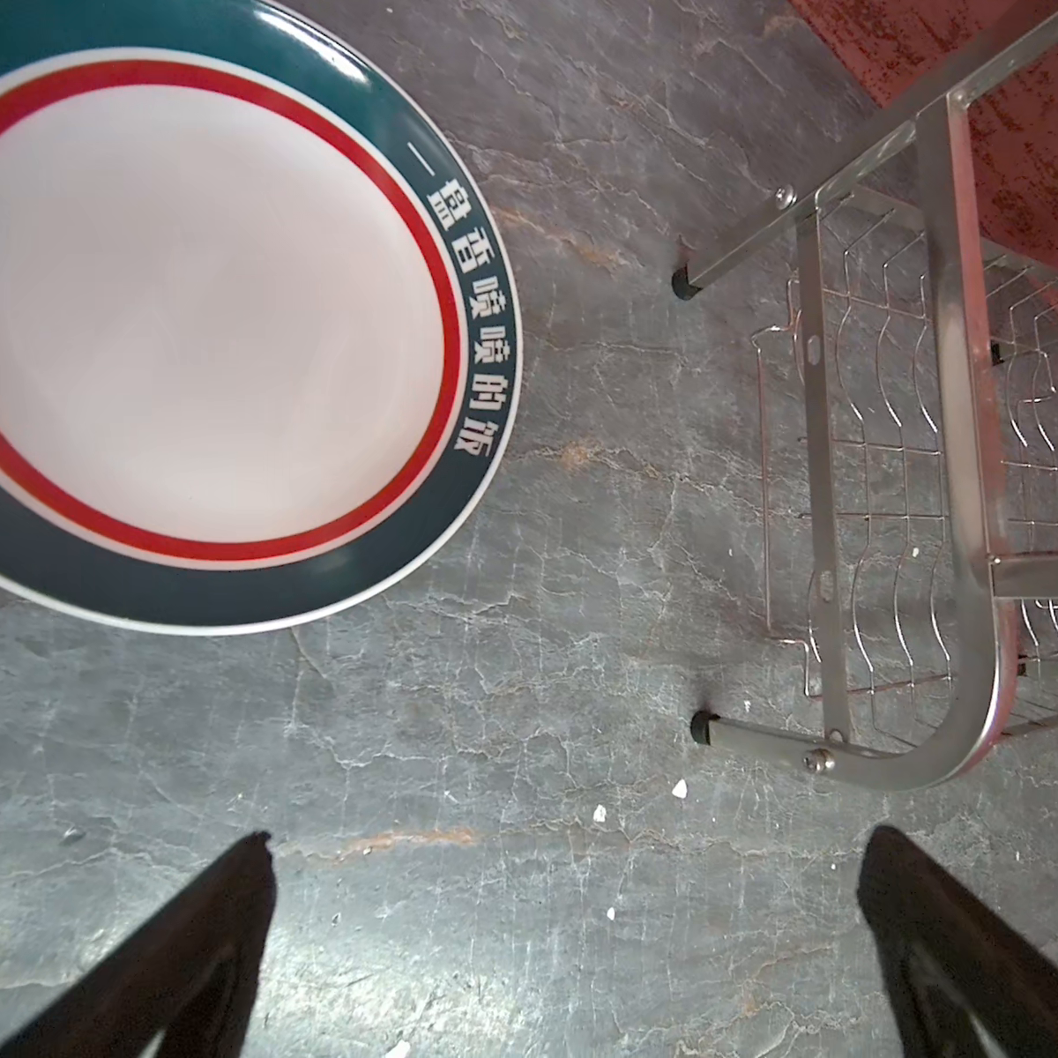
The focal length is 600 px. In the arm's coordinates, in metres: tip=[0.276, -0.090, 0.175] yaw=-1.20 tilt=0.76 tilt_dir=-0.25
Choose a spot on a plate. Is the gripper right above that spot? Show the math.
Plate: pixel (137, 284)
Where the gripper would land: (371, 708)
Gap right in the image ≈ -0.083 m
Gap up in the image ≈ 0.133 m
Image right, in the arm's axes = (cos(yaw), sin(yaw)) = (cos(-1.20), sin(-1.20)) = (0.362, -0.932)
Image up, in the arm's axes = (-sin(yaw), cos(yaw)) = (0.932, 0.362)
Move = gap right * image right + gap up * image up = -0.083 * (0.362, -0.932) + 0.133 * (0.932, 0.362) = (0.094, 0.126) m
Goal = tip + move = (0.276, -0.090) + (0.094, 0.126) = (0.370, 0.036) m
Length of the move = sqrt(0.094^2 + 0.126^2) = 0.157 m
Lined up (within 0.02 m)? 0.157 >= 0.02, so no
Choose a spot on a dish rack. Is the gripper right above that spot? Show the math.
Dish rack: pixel (965, 648)
Where the gripper would land: (371, 708)
Gap right in the image ≈ 0.157 m
Gap up in the image ≈ 0.025 m
Image right, in the arm's axes = (cos(yaw), sin(yaw)) = (cos(-1.20), sin(-1.20)) = (0.362, -0.932)
Image up, in the arm's axes = (-sin(yaw), cos(yaw)) = (0.932, 0.362)
Move = gap right * image right + gap up * image up = 0.157 * (0.362, -0.932) + 0.025 * (0.932, 0.362) = (0.080, -0.137) m
Goal = tip + move = (0.276, -0.090) + (0.080, -0.137) = (0.356, -0.227) m
Length of the move = sqrt(0.080^2 + (-0.137)^2) = 0.159 m
Lined up (within 0.02 m)? 0.159 >= 0.02, so no
